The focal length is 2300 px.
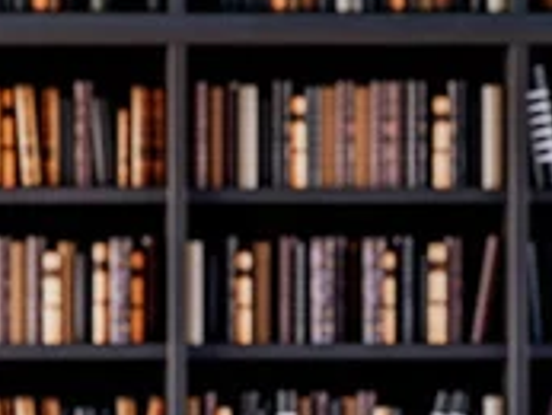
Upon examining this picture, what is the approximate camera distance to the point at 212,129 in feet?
15.5

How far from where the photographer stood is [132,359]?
15.7 ft

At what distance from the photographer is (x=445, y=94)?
4.84 metres

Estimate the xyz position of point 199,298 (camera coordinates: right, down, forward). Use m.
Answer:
(-0.16, 0.19, 4.73)

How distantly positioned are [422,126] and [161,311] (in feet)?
2.16

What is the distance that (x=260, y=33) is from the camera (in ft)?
15.2

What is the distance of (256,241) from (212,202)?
0.50ft

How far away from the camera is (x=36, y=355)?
4.68 meters

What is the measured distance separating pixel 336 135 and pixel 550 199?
457 mm

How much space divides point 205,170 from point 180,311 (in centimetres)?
29

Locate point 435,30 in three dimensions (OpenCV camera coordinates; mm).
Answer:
(318, -356, 4682)

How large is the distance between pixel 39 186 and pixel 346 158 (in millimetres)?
632

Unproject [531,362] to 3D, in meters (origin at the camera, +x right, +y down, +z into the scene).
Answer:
(0.54, 0.33, 4.98)

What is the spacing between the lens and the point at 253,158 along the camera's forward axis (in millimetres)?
4732

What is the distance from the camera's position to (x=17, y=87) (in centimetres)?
470

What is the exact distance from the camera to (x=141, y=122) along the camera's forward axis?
185 inches

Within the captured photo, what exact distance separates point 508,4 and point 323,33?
388 millimetres

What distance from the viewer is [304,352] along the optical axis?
476 cm
